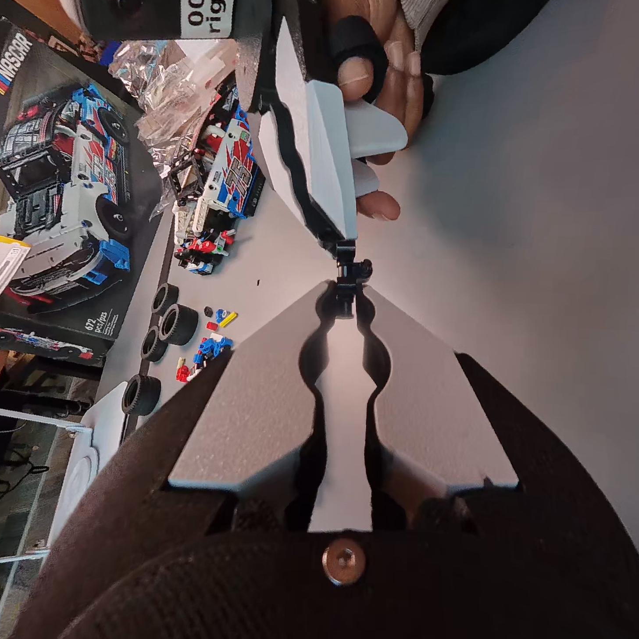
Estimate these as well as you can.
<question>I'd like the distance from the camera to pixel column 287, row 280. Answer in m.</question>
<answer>Around 0.302 metres</answer>
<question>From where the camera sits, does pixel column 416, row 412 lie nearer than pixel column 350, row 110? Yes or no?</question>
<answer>Yes</answer>
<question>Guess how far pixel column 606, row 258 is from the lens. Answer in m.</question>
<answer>Around 0.137 metres</answer>
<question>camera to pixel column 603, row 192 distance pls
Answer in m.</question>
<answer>Around 0.146 metres</answer>
